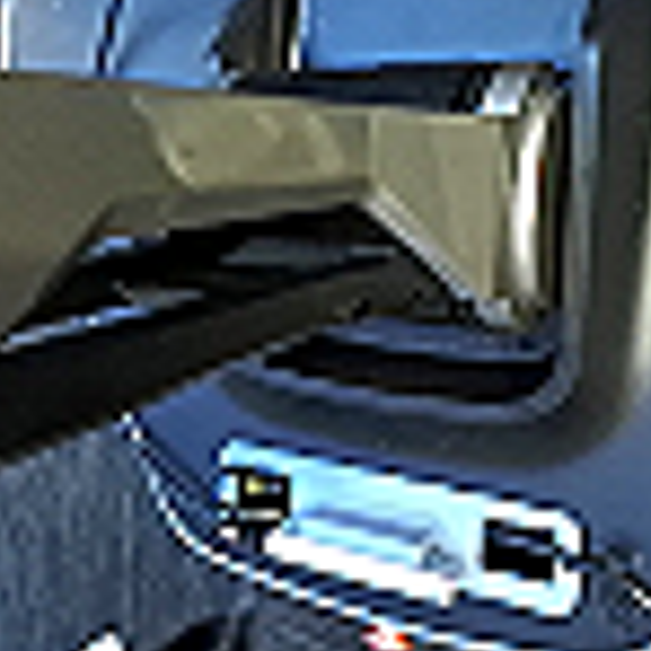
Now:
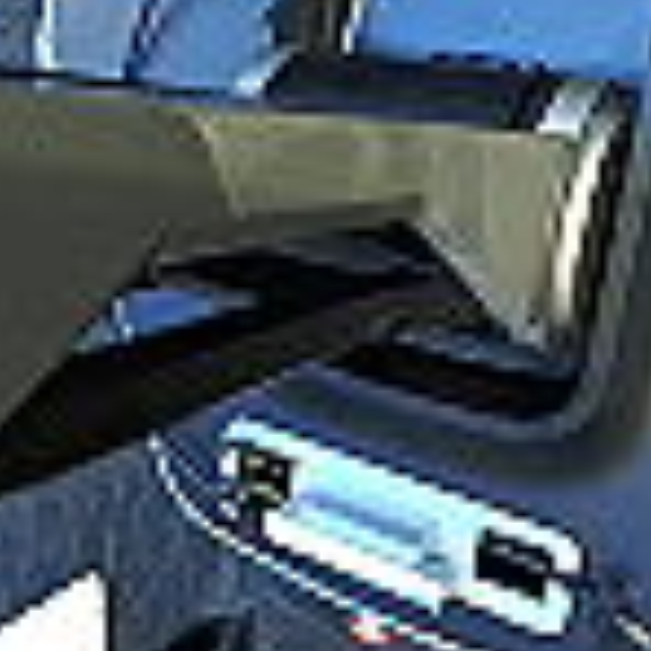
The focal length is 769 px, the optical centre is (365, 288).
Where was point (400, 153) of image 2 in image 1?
[340, 135]
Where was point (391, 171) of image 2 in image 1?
[334, 153]
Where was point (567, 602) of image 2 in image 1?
[576, 582]
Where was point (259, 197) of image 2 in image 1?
[206, 174]
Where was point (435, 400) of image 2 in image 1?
[418, 396]
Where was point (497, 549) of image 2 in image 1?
[507, 540]
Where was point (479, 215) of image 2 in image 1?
[429, 193]
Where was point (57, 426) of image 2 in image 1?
[23, 402]
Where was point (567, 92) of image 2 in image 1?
[504, 74]
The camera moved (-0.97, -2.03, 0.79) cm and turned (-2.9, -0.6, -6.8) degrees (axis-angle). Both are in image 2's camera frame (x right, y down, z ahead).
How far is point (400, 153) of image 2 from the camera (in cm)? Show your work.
Match in image 1: (340, 135)
Lens distortion: small
With the camera's turn undone = (340, 135) rotated by (2.9, 0.6, 6.8) degrees = (369, 93)
Shift in y = 93 - 153 = -60 px
Pixels from centre = 93 - 288 = -195 px
Depth = (focal length * move down - pixels from centre * move ahead) / shift = (769 * (-2.03) - (-195) * 0.79) / (-60) = (-1561.07 - (-154.05)) / (-60) = -1407.02 / (-60) = 23.5 cm
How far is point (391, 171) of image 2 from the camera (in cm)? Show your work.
Match in image 1: (334, 153)
Lens distortion: small
With the camera's turn undone = (334, 153) rotated by (2.9, 0.6, 6.8) degrees = (360, 110)
Shift in y = 110 - 171 = -61 px
Pixels from centre = 110 - 288 = -178 px
Depth = (focal length * move down - pixels from centre * move ahead) / shift = (769 * (-2.03) - (-178) * 0.79) / (-61) = (-1561.07 - (-140.62)) / (-61) = -1420.45 / (-61) = 23.3 cm
